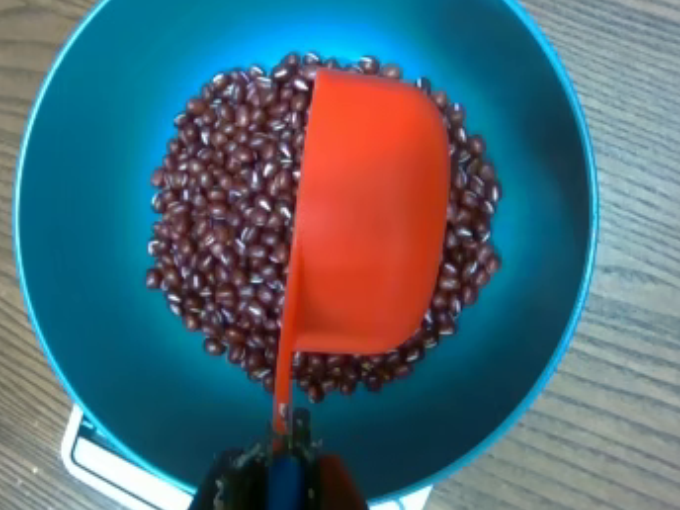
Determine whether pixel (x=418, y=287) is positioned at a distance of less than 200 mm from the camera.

Yes.

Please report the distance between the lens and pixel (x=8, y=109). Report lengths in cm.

Approx. 30.2 cm.

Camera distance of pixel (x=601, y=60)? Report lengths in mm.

Approx. 262 mm.

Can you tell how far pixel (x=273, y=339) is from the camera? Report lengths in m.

Approx. 0.230 m.

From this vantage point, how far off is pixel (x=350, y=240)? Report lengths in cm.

Approx. 11.8 cm.

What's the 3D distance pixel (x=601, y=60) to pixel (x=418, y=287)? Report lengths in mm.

Approx. 185 mm.

